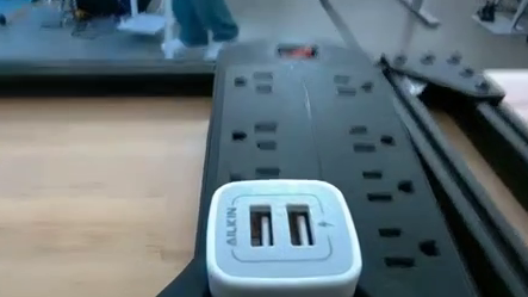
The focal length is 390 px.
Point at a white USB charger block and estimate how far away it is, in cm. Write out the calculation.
Pixel: (284, 261)
Edge pixels: (209, 275), (359, 275)
Apparent size = 359 - 209 = 150 px
Real size ~ 3.0 cm
Distance = focal length * real size / apparent size = 390 * 3.0 / 150 = 7.8 cm
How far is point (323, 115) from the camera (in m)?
0.19
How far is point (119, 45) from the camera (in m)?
2.41
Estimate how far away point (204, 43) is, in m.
2.40
